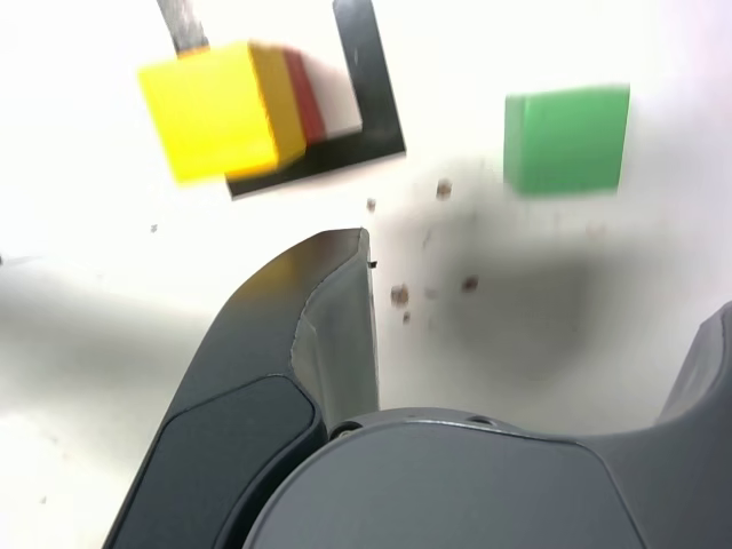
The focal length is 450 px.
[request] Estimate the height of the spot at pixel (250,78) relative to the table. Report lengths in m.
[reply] 0.079 metres
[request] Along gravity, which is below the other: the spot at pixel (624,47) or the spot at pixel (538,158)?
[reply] The spot at pixel (624,47)
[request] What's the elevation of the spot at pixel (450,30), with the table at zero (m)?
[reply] 0.000 metres
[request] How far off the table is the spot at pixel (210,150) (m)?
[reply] 0.080 metres
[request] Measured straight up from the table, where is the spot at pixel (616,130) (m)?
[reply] 0.043 metres
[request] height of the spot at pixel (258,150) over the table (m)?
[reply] 0.080 metres
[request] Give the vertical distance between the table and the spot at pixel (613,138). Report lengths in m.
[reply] 0.043 metres
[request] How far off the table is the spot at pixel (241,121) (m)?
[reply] 0.079 metres
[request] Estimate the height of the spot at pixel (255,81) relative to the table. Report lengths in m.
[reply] 0.079 metres
